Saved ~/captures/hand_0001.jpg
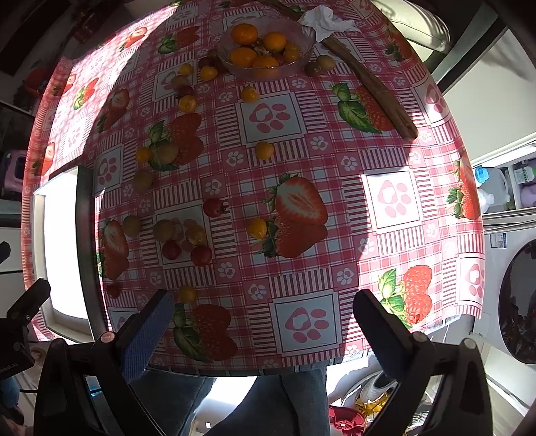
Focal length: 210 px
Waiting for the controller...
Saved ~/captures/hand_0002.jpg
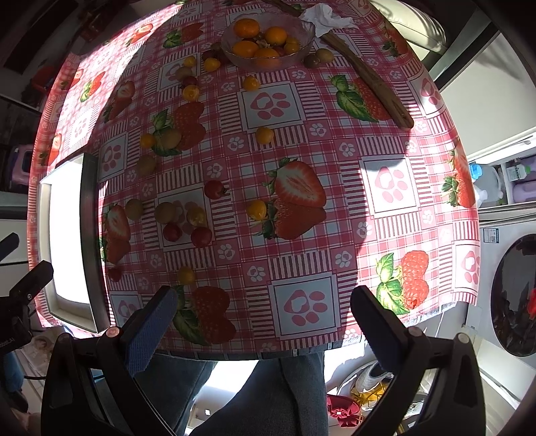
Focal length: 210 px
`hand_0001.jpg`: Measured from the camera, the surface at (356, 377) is 681 mm away.
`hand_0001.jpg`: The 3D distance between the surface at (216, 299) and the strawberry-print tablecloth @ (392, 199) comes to 232 mm.
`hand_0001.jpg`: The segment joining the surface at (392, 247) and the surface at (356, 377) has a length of 853 mm.
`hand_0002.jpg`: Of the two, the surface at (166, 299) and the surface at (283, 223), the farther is the surface at (283, 223).
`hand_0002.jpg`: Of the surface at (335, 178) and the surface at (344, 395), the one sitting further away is the surface at (344, 395).
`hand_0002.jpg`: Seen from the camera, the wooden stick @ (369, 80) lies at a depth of 200 mm.
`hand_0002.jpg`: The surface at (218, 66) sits 220 mm from the camera.
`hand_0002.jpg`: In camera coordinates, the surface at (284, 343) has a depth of 212 mm.
